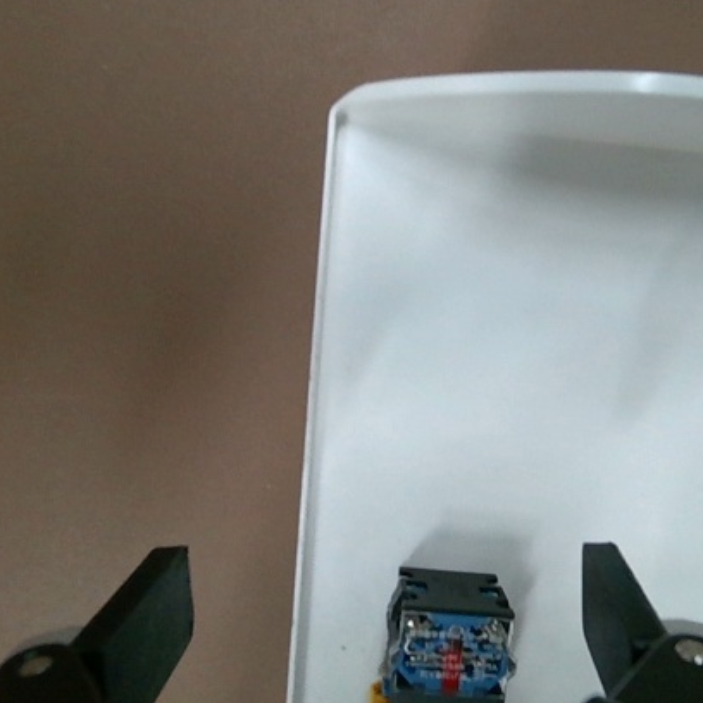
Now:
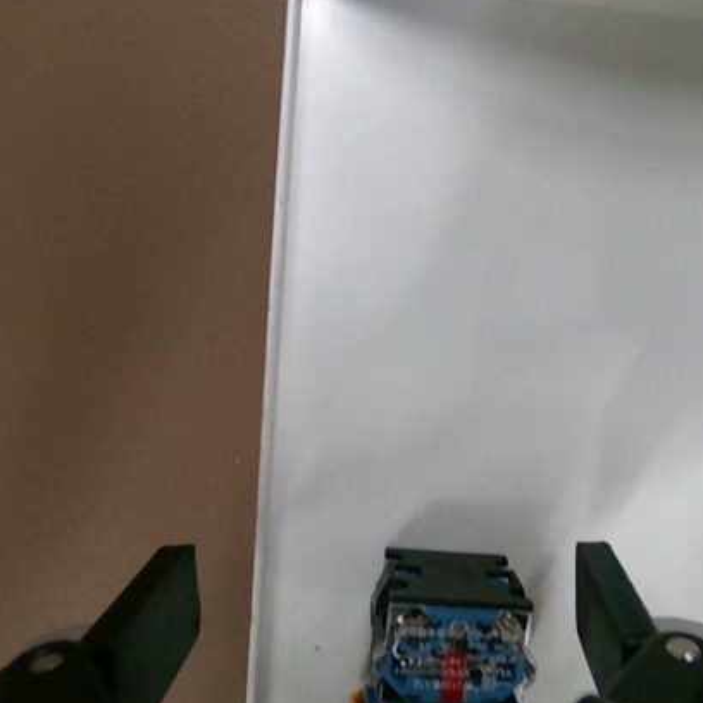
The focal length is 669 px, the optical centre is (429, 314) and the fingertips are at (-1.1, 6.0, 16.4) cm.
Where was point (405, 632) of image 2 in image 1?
[414, 633]
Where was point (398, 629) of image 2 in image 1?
[409, 631]
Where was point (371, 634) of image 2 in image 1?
[387, 636]
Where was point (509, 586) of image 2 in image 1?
[496, 599]
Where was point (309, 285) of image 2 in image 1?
[341, 359]
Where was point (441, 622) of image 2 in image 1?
[442, 626]
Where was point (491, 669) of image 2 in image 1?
[481, 664]
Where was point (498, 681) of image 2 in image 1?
[487, 673]
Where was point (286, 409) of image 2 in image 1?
[322, 456]
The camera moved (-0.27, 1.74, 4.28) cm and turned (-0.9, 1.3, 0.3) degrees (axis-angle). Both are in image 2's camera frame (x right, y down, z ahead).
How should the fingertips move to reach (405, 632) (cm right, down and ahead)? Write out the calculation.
In image 1: (414, 633)
Lens distortion: small, but there's too little parallax to triangulate reliably
Depth by eye ~ 14.7 cm
Right of the camera = (x - centre x) * depth / focal length = (405 - 429) * 14.7 / 669 = -0.5 cm
Down from the camera = (y - centre y) * depth / focal length = (632 - 314) * 14.7 / 669 = 7.0 cm
Offset = (right, down, depth) - fingertips = (-0.5, 7.0, 14.7) - (-1.1, 6.0, 16.4) = (0.6, 1.0, -1.7) cm
Would the fingertips close on that exact spot? yes
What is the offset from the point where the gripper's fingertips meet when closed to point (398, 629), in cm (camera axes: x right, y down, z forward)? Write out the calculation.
In image 1: (409, 631)
Lens distortion: small
With the camera's turn undone = (409, 631) rotated by (0.9, -1.3, -0.3) degrees = (396, 619)
Shift in y = 619 - 629 = -10 px
Pixels from centre = 619 - 314 = 305 px
Depth = (focal length * move down - pixels from centre * move ahead) / shift = (669 * 1.74 - 305 * 4.28) / (-10) = (1164.06 - 1305.4) / (-10) = -141.34 / (-10) = 14.1 cm
Right of the camera = (x - centre x) * depth / focal length = (398 - 429) * 14.1 / 669 = -0.7 cm
Down from the camera = (y - centre y) * depth / focal length = (629 - 314) * 14.1 / 669 = 6.6 cm
Offset = (right, down, depth) - fingertips = (-0.7, 6.6, 14.1) - (-1.1, 6.0, 16.4) = (0.4, 0.6, -2.3) cm
Would the fingertips close on that exact spot? yes
